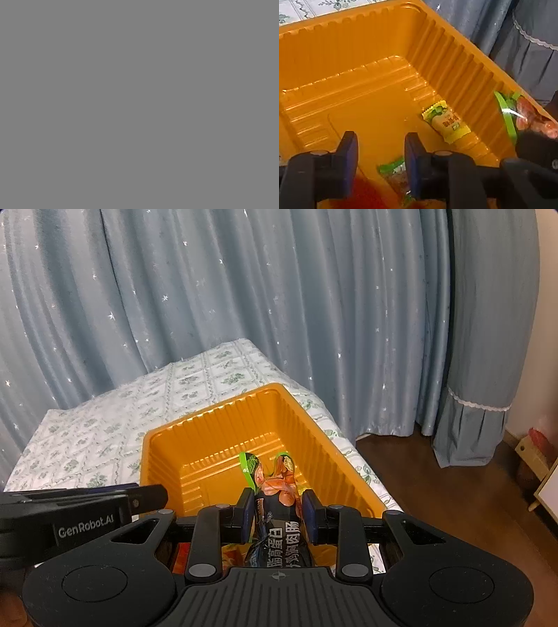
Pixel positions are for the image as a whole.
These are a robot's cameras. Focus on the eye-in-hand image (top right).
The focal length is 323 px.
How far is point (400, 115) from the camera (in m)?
0.326
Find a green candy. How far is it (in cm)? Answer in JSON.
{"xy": [395, 171], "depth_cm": 26.1}
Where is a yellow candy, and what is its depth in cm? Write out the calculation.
Location: (445, 122)
Edges: (430, 105), (460, 139)
Apparent span = sqrt((460 - 430)^2 + (139 - 105)^2) = 45 px
Physical span ≈ 4.7 cm
Distance = focal length * physical span / apparent span = 323 * 4.7 / 45 = 33.7 cm
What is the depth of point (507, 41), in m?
1.314
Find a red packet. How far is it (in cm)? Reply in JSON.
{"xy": [363, 197], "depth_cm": 24.9}
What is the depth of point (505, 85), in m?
0.286
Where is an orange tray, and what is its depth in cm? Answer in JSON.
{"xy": [348, 30], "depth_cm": 33.8}
